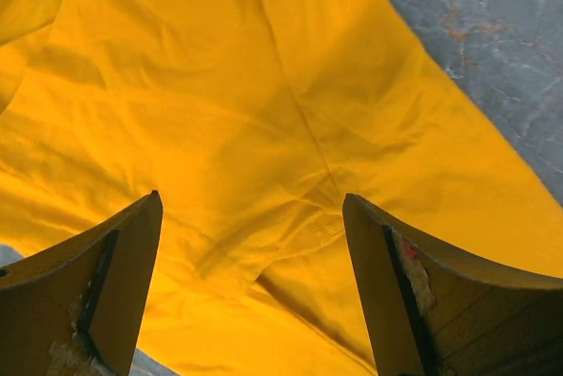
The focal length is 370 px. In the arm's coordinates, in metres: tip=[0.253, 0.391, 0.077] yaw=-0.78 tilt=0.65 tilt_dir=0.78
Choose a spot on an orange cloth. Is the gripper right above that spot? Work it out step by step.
Orange cloth: at (230, 67)
Where the gripper would land: (251, 170)
Error right in the image ≈ -0.010 m
Error up in the image ≈ 0.053 m
Image right, in the arm's axes = (cos(yaw), sin(yaw)) = (cos(-0.78), sin(-0.78)) = (0.711, -0.703)
Image up, in the arm's axes = (-sin(yaw), cos(yaw)) = (0.703, 0.711)
Move = error right · image right + error up · image up = -0.010 · (0.711, -0.703) + 0.053 · (0.703, 0.711) = (0.030, 0.045) m
New position = tip + move = (0.253, 0.391) + (0.030, 0.045) = (0.283, 0.436) m
Length of the move = √(0.030² + 0.045²) = 0.054 m
Lined up (within 0.02 m)? 0.054 ≥ 0.02, so no
